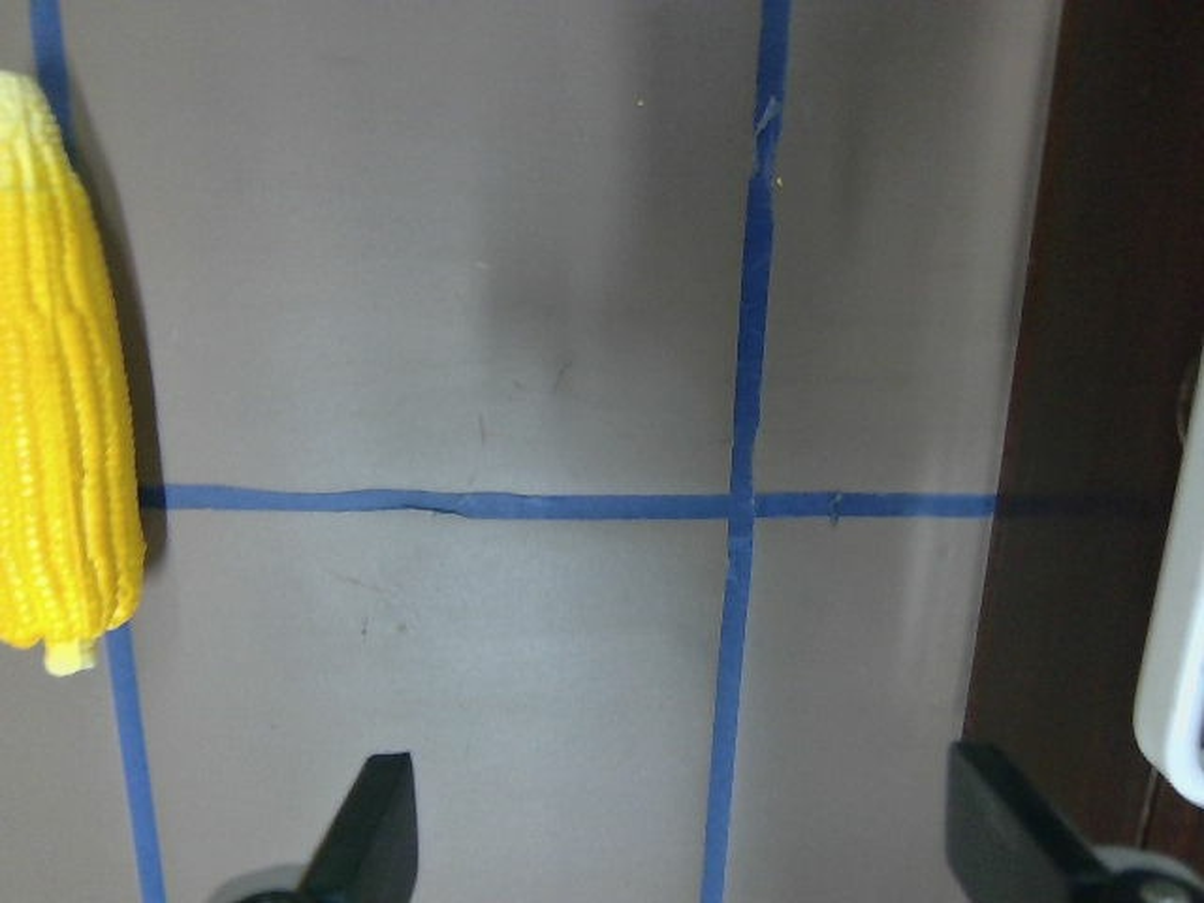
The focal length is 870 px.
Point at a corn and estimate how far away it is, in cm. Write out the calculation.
Position in the image: (72, 546)
Endpoints: (72, 170), (72, 672)
Span in the image = 672 − 170 = 502 px
True span ≈ 17.0 cm
Depth = focal length × true span / span in the image = 870 × 17.0 / 502 = 29.5 cm
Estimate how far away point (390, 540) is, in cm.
33.6
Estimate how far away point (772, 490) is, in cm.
33.8
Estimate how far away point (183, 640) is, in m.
0.343
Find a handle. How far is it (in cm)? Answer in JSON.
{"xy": [1169, 715], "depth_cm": 19.3}
